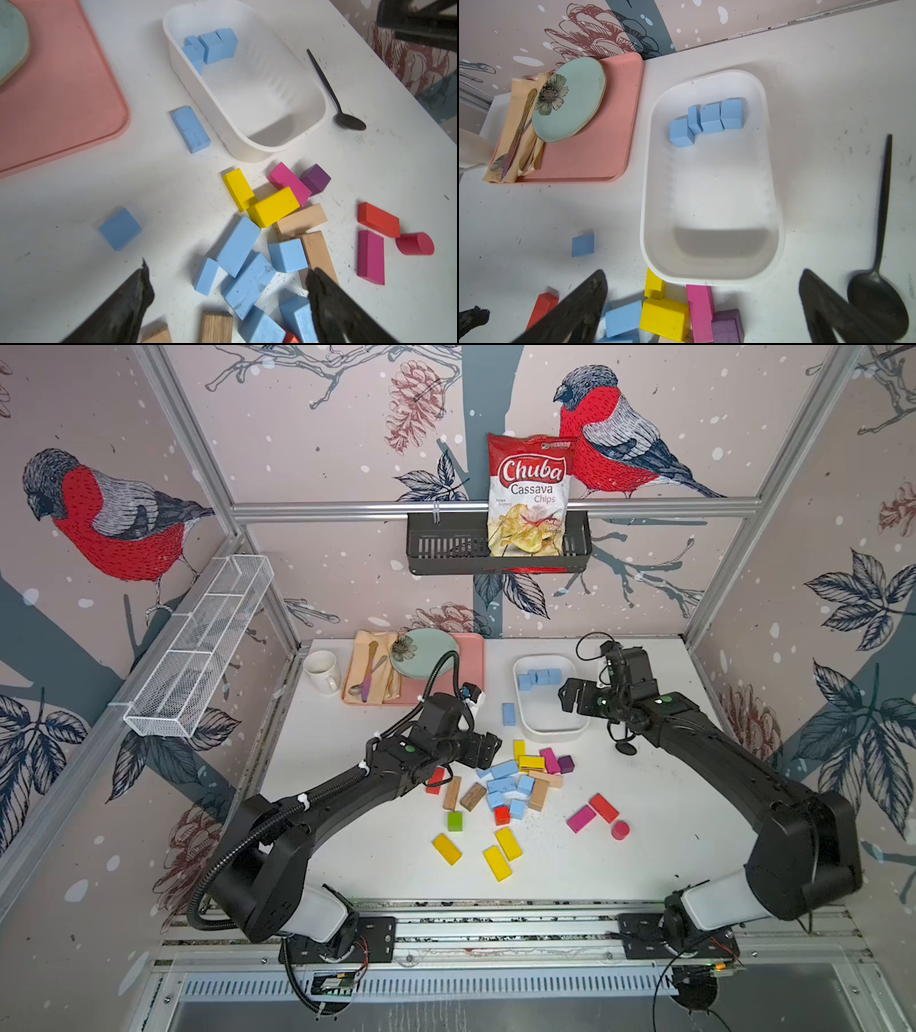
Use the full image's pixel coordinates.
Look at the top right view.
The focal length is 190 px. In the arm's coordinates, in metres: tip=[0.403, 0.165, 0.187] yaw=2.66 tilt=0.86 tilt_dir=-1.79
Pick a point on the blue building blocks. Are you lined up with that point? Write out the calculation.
Blue building blocks: pixel (709, 118)
Spot straight below the gripper: (741, 259)
Gap right in the image ~ -0.033 m
Gap up in the image ~ 0.180 m
Image right, in the arm's axes = (cos(yaw), sin(yaw)) = (cos(2.66), sin(2.66)) = (-0.886, 0.463)
Image up, in the arm's axes = (-sin(yaw), cos(yaw)) = (-0.463, -0.886)
Move = gap right * image right + gap up * image up = -0.033 * (-0.886, 0.463) + 0.180 * (-0.463, -0.886) = (-0.054, -0.175) m
Goal = tip + move = (0.403, 0.165) + (-0.054, -0.175) = (0.349, -0.010) m
Length of the move = sqrt((-0.054)**2 + (-0.175)**2) = 0.183 m
Lined up (within 0.02 m)? 0.183 >= 0.02, so no
